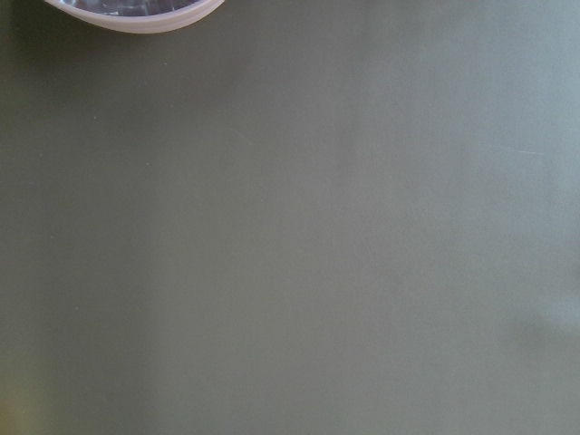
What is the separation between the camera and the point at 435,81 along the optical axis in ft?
1.306

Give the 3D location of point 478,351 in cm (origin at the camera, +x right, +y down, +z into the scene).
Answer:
(18.7, 13.4, 41.7)

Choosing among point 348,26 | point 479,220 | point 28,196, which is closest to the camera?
point 28,196

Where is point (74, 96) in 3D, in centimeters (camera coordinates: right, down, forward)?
(-18.2, -10.1, 35.2)

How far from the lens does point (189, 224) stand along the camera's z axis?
37.0 centimetres

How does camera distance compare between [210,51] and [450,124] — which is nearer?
[210,51]

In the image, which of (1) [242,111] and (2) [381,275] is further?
(2) [381,275]

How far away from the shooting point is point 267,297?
0.383 meters

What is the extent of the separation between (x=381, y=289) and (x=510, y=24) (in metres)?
0.287

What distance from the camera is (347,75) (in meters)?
0.385

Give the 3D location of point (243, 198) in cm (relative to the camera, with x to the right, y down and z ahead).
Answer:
(-4.3, -1.5, 37.6)

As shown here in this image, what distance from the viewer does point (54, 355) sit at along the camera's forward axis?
35.9 centimetres

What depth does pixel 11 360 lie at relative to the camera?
35.4 centimetres

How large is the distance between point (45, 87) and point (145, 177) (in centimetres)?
10.8

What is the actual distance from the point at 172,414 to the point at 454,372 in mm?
271

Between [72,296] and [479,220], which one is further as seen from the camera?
[479,220]

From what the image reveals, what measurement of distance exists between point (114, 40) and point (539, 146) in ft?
1.345

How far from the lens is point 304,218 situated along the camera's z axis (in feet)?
1.264

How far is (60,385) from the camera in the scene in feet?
1.182

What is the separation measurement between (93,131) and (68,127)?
20mm

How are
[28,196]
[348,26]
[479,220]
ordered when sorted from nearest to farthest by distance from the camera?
[28,196], [348,26], [479,220]

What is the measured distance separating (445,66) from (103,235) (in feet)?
1.144

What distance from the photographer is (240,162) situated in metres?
0.375
